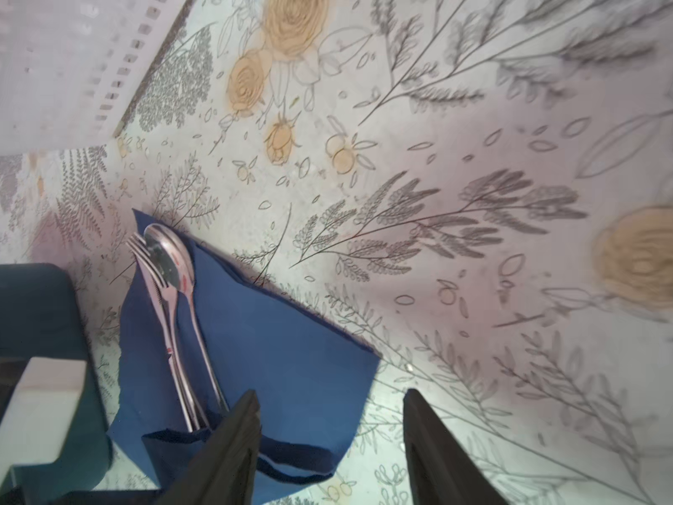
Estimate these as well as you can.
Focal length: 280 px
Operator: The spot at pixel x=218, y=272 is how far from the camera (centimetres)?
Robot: 16.5 cm
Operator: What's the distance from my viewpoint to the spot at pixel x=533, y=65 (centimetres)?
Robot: 8.8 cm
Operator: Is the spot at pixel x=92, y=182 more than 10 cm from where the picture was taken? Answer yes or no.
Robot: yes
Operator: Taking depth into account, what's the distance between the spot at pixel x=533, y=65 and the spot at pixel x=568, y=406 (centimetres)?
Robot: 10.1 cm
